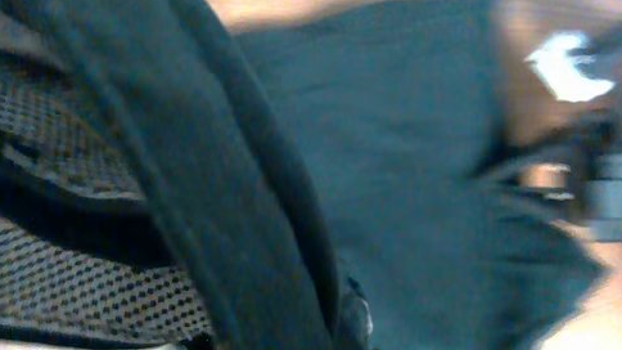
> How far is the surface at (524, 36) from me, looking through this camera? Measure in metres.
0.402 m
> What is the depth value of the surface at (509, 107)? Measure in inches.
15.0 in
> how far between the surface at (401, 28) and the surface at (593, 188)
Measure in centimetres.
18.3 cm
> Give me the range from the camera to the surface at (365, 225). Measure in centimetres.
30.5 cm
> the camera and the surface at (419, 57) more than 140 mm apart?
yes
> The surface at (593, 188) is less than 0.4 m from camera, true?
yes
